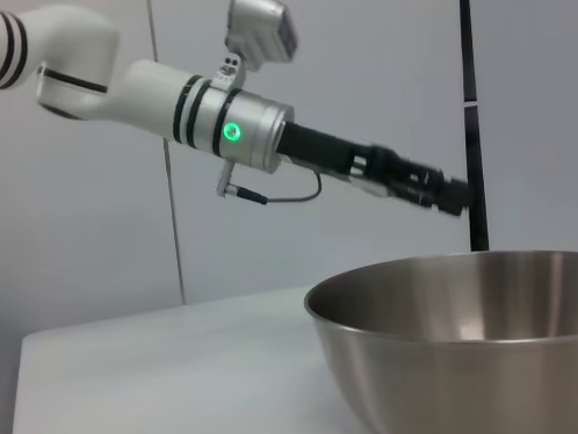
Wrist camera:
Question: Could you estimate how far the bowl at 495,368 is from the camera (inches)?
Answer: 13.0 inches

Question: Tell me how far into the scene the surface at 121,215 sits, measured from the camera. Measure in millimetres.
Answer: 805 millimetres

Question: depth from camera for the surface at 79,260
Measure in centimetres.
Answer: 79.4 centimetres

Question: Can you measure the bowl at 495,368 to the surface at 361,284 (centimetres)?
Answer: 17.2 centimetres

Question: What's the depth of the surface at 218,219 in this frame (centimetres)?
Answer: 84.6 centimetres

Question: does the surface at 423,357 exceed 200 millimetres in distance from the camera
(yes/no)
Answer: yes

